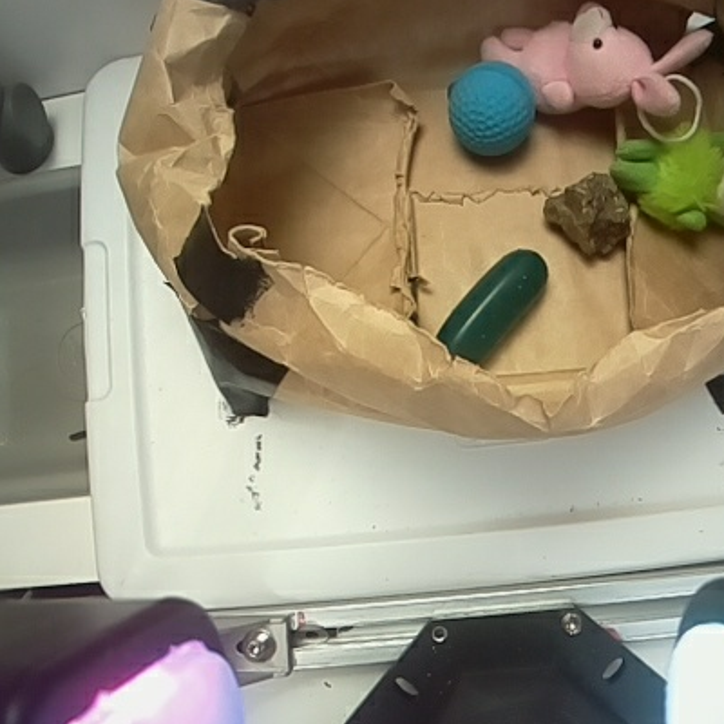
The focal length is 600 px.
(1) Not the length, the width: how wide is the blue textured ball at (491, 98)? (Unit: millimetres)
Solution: Approximately 39 mm.
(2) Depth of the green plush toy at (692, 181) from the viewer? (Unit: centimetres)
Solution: Approximately 26 cm.
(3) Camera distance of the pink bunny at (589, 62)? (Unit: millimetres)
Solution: Approximately 256 mm.
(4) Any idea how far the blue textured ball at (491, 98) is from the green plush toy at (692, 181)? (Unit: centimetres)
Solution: Approximately 10 cm.
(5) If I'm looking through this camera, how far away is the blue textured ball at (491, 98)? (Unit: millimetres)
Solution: Approximately 261 mm.
